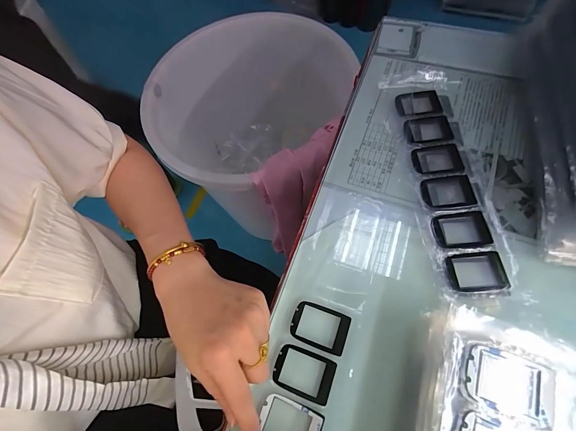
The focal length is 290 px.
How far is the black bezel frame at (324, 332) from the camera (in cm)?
26.5
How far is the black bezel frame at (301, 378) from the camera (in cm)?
25.1
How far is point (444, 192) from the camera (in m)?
0.310
